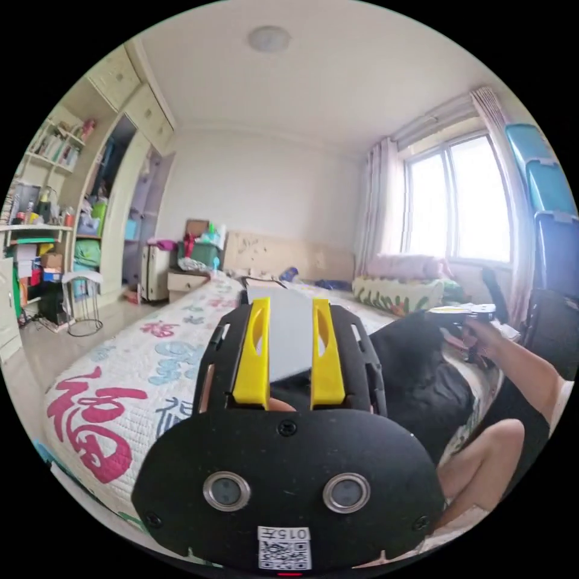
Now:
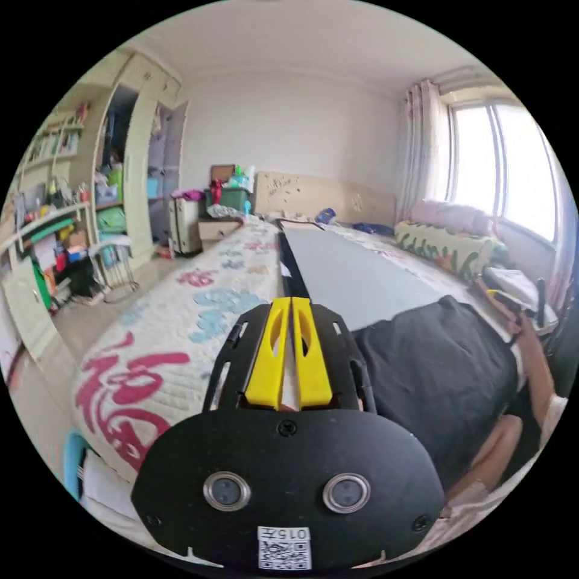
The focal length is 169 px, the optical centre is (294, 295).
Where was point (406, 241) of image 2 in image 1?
[362, 295]
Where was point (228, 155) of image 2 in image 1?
[204, 210]
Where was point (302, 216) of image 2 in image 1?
[267, 275]
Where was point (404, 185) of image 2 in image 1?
[362, 242]
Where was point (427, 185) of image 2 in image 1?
[383, 239]
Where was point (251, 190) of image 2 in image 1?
[221, 247]
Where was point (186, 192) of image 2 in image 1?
[161, 241]
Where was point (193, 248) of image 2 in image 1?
[160, 297]
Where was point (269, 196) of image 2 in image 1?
[238, 254]
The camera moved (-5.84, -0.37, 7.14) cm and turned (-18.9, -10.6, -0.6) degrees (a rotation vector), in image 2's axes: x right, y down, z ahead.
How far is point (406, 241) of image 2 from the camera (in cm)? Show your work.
In image 1: (362, 295)
Lens distortion: too large to triangulate
Depth ≈ 140.8 cm
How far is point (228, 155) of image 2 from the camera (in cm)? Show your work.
In image 1: (204, 210)
Lens distortion: too large to triangulate
Depth ≈ 196.4 cm
